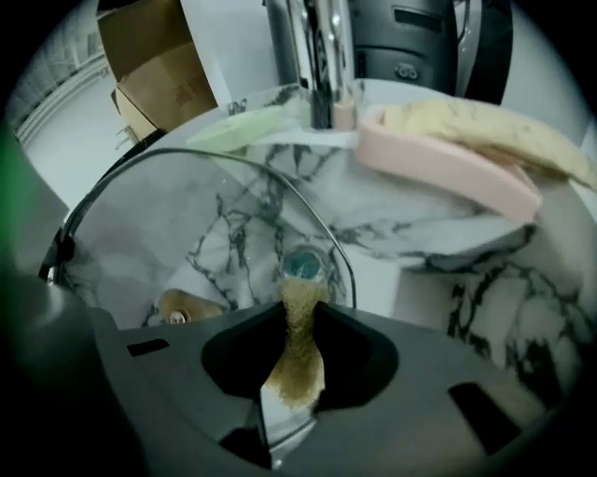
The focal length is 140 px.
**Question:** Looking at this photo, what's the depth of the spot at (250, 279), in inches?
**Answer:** 6.8 inches.

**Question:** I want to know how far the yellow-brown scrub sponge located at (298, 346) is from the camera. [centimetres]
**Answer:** 9.4 centimetres.

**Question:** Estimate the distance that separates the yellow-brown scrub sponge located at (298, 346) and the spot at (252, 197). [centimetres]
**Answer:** 18.0 centimetres.

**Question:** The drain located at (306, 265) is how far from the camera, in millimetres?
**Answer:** 173 millimetres.

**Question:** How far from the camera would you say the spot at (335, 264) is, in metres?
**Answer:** 0.169 metres.

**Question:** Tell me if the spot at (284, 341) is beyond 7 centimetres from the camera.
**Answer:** Yes.

